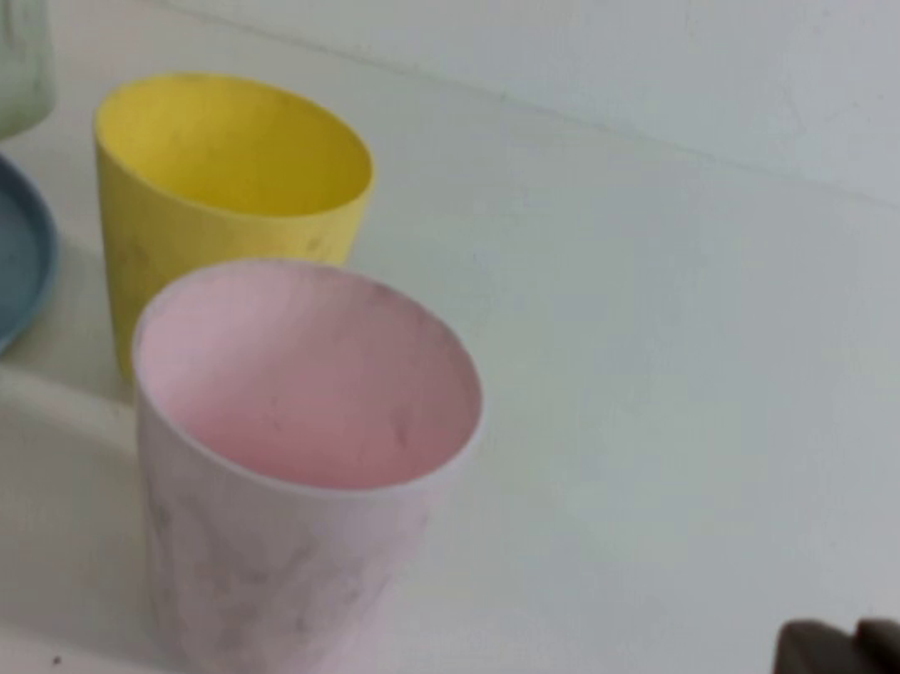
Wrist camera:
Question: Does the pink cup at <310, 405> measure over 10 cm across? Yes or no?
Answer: no

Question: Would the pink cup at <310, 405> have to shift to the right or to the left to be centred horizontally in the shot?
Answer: right

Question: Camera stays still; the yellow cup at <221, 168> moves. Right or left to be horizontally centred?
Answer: right

